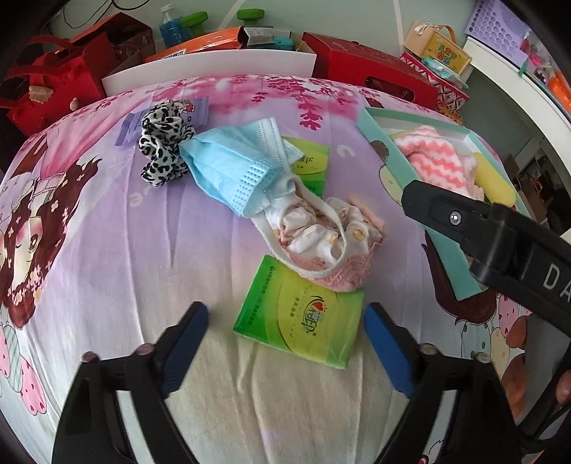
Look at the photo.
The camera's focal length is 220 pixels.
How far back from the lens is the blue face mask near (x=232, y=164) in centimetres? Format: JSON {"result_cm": 10.8}
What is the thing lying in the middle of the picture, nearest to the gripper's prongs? It's a bright green, square-shaped packet with a small logo on it.
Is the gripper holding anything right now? No, the gripper's black prongs are open and don't appear to be holding anything.
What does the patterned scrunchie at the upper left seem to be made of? It seems to be made of soft, gathered fabric.
